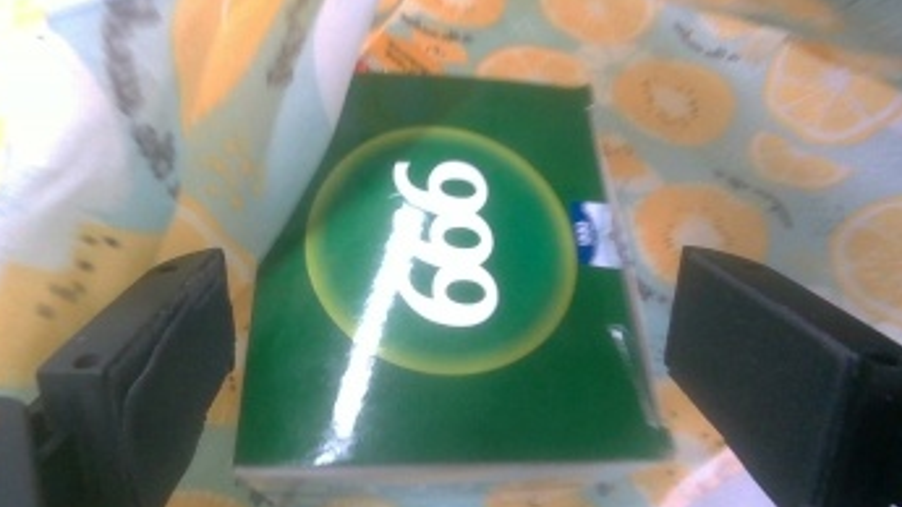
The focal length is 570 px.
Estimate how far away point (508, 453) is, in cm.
9.6
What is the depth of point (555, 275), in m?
0.093
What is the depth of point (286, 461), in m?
0.094
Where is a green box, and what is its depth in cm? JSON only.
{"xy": [445, 361], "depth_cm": 8.5}
